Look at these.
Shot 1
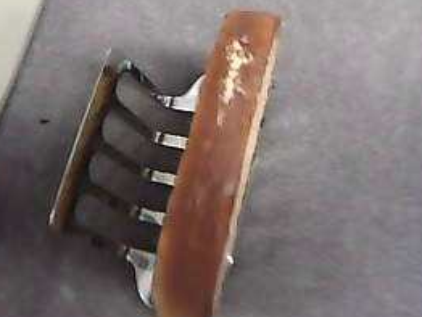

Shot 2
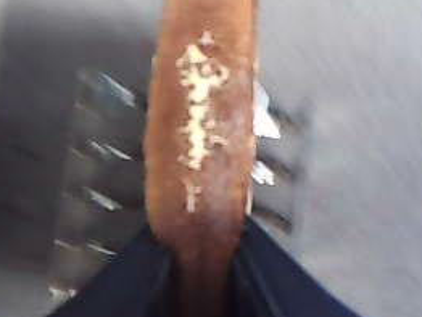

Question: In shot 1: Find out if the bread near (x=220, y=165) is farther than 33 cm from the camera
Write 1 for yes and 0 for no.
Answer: 0

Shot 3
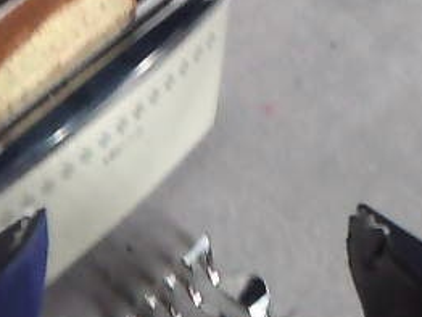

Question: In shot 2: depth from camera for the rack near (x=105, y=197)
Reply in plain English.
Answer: The rack near (x=105, y=197) sits about 30.8 cm away.

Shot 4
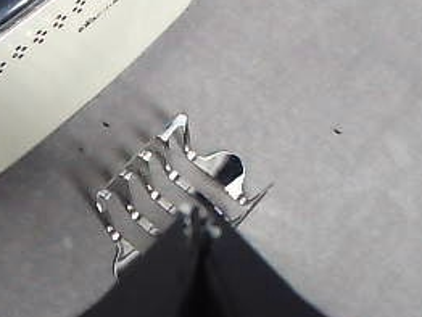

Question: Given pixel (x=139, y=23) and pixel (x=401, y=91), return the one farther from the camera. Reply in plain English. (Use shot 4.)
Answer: Pixel (x=401, y=91), by depth.

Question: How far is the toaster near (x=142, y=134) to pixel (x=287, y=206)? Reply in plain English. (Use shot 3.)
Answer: About 15.8 cm, straight-line.

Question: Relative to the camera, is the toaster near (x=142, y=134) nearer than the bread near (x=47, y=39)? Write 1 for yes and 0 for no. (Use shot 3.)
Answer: 0

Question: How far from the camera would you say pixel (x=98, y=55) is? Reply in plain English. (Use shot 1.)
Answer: 38.4 cm, roughly.

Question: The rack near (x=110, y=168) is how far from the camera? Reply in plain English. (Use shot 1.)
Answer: Depth: 36.2 cm.

